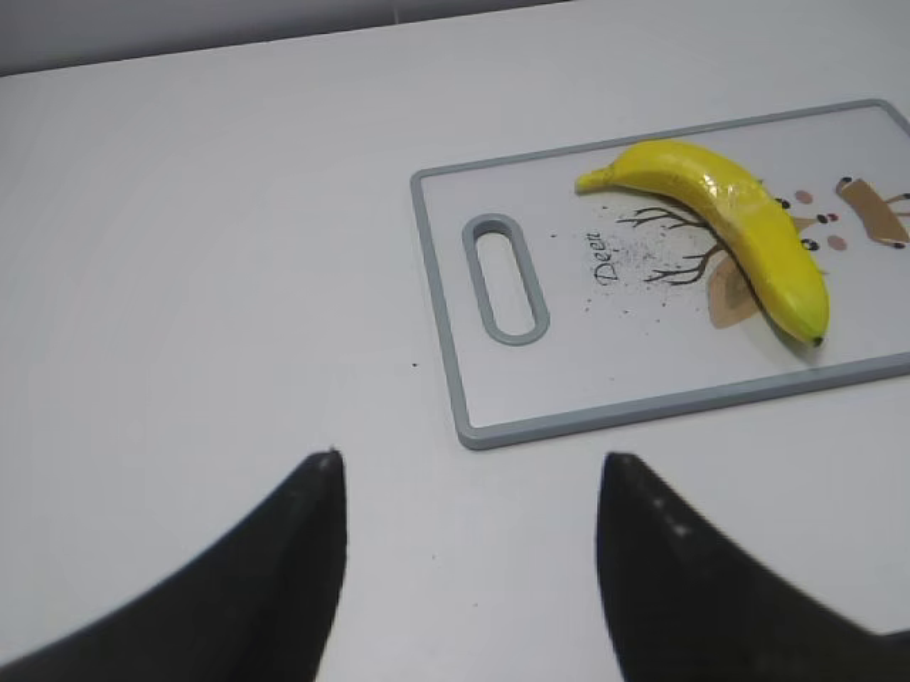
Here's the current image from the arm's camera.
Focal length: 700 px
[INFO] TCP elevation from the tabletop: 22 cm
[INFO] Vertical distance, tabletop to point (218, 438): 0 cm
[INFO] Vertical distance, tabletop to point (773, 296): 3 cm
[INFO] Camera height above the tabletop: 34 cm
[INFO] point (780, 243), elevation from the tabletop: 3 cm
